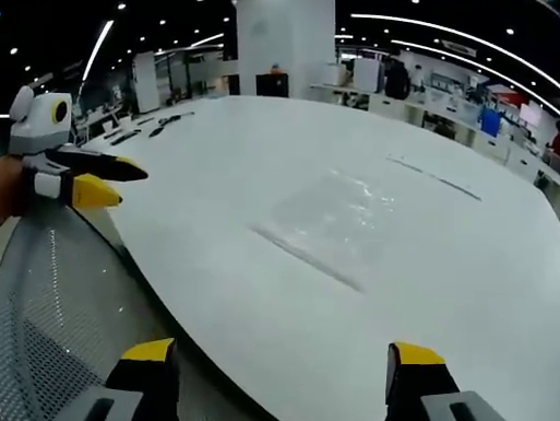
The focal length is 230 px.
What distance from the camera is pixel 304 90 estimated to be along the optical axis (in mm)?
2646

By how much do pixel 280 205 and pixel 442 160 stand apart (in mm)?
578

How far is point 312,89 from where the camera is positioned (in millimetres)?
2704

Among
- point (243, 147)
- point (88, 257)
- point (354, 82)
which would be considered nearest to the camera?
point (88, 257)

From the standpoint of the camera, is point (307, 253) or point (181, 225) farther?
point (181, 225)

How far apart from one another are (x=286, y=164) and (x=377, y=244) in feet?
0.905

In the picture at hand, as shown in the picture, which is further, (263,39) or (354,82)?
(263,39)

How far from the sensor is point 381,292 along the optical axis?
0.748 feet

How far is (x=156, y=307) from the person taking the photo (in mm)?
216

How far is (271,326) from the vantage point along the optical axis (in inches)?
7.92

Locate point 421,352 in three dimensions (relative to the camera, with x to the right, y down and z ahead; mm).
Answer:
(64, 61, 74)

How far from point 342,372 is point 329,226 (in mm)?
202

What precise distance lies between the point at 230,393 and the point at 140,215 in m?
0.329

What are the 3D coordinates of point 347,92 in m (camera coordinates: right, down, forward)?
(0.788, -1.416, 2.401)

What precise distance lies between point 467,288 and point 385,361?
16.6 cm

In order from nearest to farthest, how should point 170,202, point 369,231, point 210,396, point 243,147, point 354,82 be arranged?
point 210,396 → point 369,231 → point 170,202 → point 243,147 → point 354,82

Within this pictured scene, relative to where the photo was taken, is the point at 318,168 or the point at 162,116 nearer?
the point at 318,168

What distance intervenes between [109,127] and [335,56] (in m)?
3.138

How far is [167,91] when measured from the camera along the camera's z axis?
5041mm

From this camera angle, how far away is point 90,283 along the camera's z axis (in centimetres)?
18.4

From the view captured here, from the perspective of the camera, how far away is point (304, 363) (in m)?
0.169

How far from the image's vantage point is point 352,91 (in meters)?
2.259

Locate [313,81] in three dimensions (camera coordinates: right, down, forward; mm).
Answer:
(436, -1713, 2685)
